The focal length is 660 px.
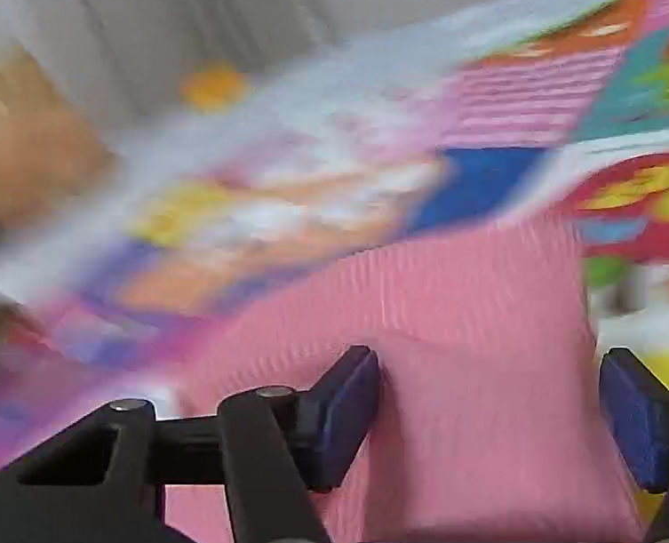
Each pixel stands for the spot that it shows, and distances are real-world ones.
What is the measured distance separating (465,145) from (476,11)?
23.34 inches

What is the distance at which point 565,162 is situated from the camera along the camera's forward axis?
381mm

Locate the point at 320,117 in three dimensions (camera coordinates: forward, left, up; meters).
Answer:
(0.784, 0.020, 0.182)

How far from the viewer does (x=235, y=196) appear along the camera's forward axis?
66.3 centimetres

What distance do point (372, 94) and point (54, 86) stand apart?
76.2 cm

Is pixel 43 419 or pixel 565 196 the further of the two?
pixel 43 419

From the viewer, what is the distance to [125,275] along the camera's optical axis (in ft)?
2.053

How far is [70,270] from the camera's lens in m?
0.763

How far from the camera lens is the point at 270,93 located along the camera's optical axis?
112.0 centimetres

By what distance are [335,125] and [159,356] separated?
1.241 feet

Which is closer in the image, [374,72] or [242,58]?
[374,72]

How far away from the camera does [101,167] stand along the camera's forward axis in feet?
3.945

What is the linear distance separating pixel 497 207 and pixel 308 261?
5.19 inches

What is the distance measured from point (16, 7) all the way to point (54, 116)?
34.00 inches

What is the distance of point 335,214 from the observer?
486 mm

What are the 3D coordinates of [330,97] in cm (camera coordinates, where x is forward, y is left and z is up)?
(85.3, 0.9, 22.6)

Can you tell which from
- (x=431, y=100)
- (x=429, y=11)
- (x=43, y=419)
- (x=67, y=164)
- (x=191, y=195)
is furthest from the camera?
(x=429, y=11)

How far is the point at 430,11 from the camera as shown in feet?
6.582

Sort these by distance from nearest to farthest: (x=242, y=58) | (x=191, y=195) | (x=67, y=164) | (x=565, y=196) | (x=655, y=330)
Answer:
(x=655, y=330) → (x=565, y=196) → (x=191, y=195) → (x=67, y=164) → (x=242, y=58)

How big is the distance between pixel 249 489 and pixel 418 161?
0.437 meters

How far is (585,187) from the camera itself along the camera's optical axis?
342 mm

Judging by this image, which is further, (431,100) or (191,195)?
(191,195)

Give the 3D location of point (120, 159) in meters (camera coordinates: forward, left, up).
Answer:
(1.244, 0.427, 0.206)
